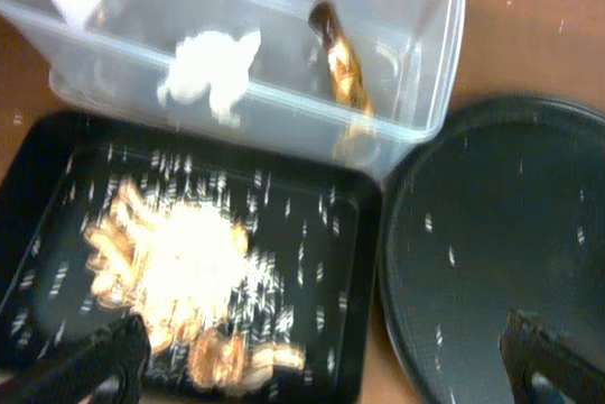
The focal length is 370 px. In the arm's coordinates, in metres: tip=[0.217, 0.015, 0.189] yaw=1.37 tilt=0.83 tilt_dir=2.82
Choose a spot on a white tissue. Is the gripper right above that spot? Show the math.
White tissue: pixel (204, 72)
Going straight down, the gripper lands at: (288, 337)
Gap right in the picture ≈ -0.066 m
Gap up in the picture ≈ 0.156 m
Picture right, in the arm's axes = (cos(yaw), sin(yaw)) = (cos(1.37), sin(1.37)) = (0.199, 0.980)
Picture up, in the arm's axes = (-sin(yaw), cos(yaw)) = (-0.980, 0.199)
Move = gap right × picture right + gap up × picture up = -0.066 × (0.199, 0.980) + 0.156 × (-0.980, 0.199) = (-0.166, -0.034) m
New position = tip + move = (0.217, 0.015) + (-0.166, -0.034) = (0.051, -0.019) m
Distance to move = √((-0.166)² + (-0.034)²) = 0.169 m
Lined up (within 0.02 m)? 0.169 ≥ 0.02, so no
